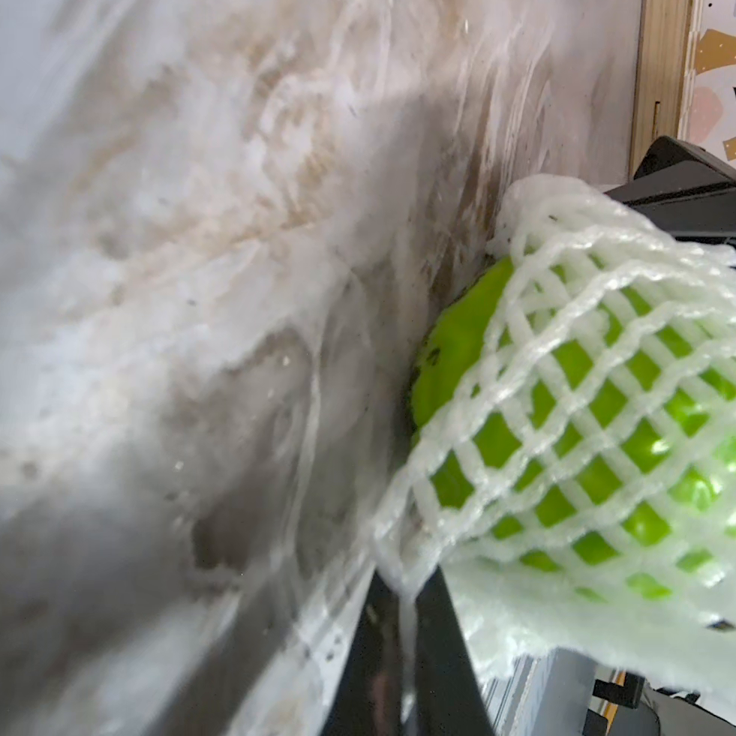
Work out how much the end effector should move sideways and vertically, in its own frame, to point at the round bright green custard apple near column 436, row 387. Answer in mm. 4 mm right and 26 mm up
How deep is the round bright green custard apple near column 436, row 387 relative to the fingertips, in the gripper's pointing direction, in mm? about 24 mm
